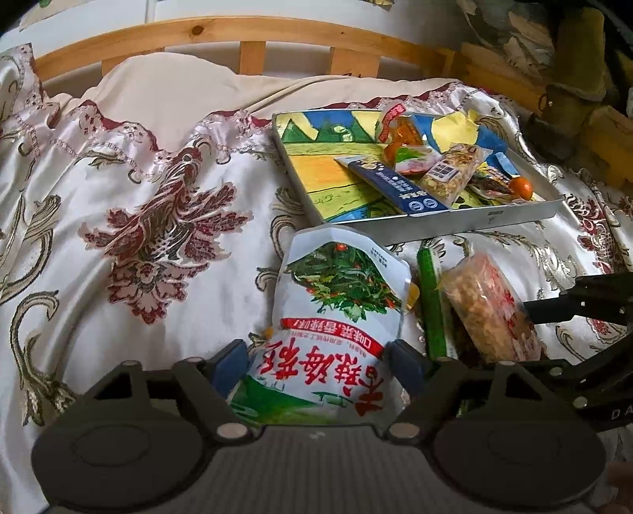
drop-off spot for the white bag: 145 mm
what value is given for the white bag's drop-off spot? 145 mm
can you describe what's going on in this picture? a black gripper is reaching toward a white bag with red chinese characters and a picture of green leaves on it. behind it is a colorful tray holding several small snack packets, and a green packet and a clear bag of brownish food lie to the right. it's all on patterned fabric in front of a wooden rail.
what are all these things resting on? they're on a white fabric cover with dark red floral and swirly patterns.
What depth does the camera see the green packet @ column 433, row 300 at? It's roughly 7.3 inches from the lens.
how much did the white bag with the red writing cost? i can't tell its price from the photo.
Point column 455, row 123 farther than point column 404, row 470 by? Around 14.8 inches, I think.
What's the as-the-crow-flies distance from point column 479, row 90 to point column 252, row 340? Close to 24.1 inches.
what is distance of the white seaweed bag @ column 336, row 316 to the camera Somewhere near 5.7 inches.
